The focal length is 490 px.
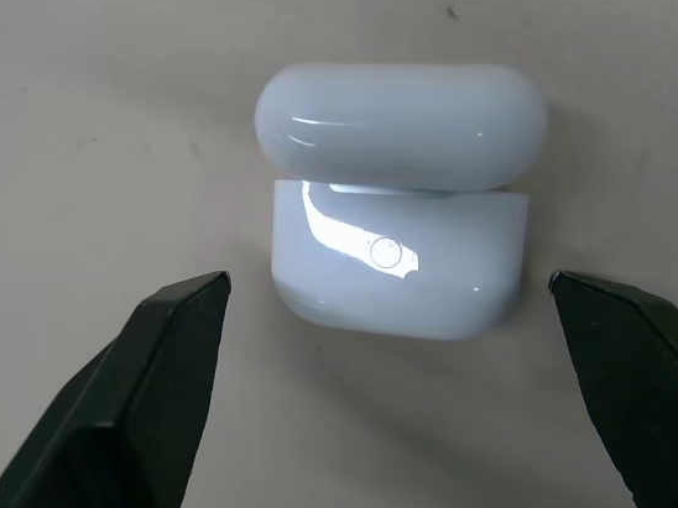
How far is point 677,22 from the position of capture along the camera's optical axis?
0.088 metres

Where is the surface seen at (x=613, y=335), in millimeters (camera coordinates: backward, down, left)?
(-78, 13, -44)

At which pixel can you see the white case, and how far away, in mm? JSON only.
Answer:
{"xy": [399, 193], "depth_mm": 89}

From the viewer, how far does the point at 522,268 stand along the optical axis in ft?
0.312

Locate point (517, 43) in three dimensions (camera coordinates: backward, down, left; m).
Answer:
(-0.092, -0.040, -0.034)

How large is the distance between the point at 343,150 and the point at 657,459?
2.56 inches

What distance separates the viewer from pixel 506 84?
0.074 m

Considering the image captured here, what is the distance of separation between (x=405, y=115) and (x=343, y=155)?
0.012 meters

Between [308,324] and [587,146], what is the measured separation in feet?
0.211

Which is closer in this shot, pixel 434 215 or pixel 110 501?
pixel 110 501

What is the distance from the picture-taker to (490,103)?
0.072m

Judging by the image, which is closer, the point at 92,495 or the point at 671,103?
the point at 92,495

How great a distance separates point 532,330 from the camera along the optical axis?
94mm

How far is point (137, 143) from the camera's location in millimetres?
118

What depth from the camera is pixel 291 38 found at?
4.05 inches

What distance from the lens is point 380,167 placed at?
0.259 feet

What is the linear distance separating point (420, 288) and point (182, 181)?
0.062m
